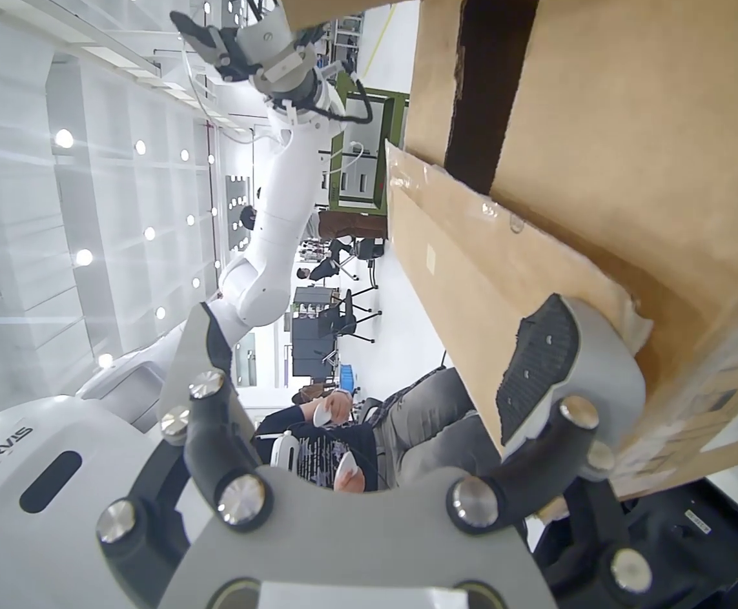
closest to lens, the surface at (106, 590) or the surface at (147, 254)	surface at (106, 590)
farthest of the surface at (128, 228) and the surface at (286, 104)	surface at (128, 228)
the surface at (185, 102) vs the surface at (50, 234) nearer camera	surface at (50, 234)
